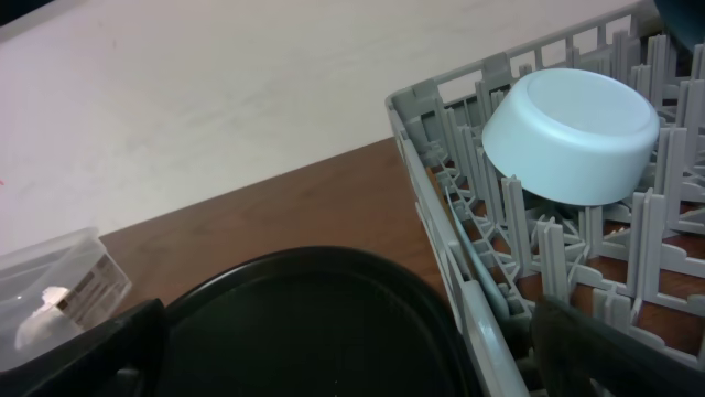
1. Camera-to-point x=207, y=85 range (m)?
around 0.568 m
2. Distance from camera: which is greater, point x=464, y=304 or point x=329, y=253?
point x=329, y=253
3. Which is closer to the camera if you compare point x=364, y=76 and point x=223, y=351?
point x=223, y=351
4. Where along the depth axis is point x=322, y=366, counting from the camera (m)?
around 0.282 m
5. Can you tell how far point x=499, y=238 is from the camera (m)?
around 0.316 m
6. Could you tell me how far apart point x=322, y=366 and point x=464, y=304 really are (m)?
around 0.152 m
